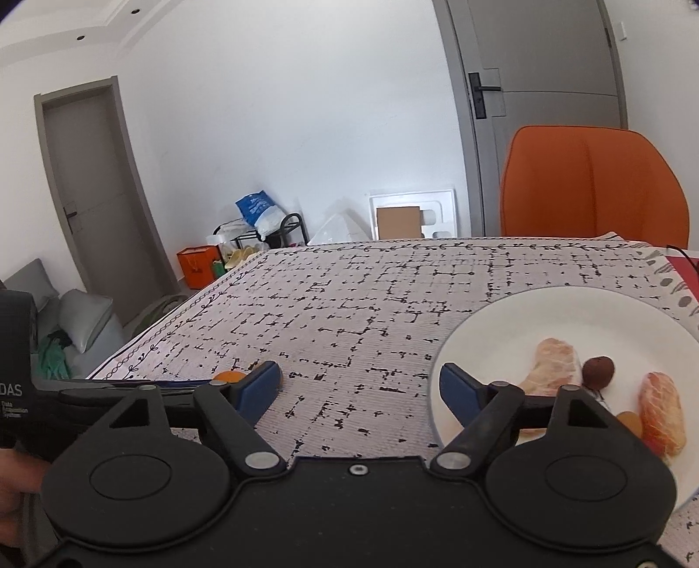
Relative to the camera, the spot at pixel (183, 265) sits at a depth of 2.388 m.
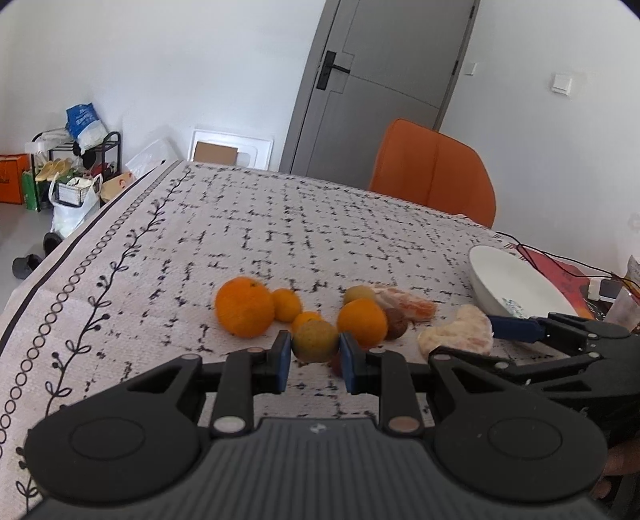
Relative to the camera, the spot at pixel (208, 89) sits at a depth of 1.321 m.
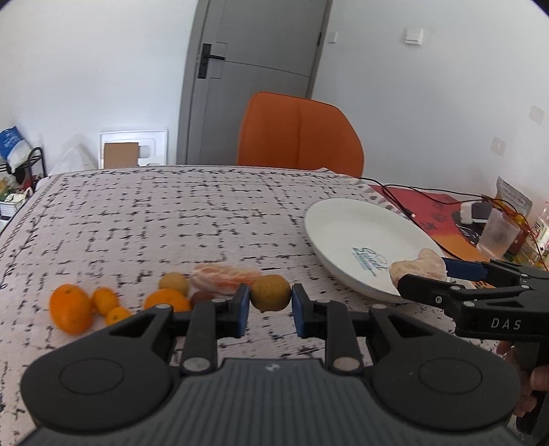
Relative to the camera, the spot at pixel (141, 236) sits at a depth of 0.262 m.
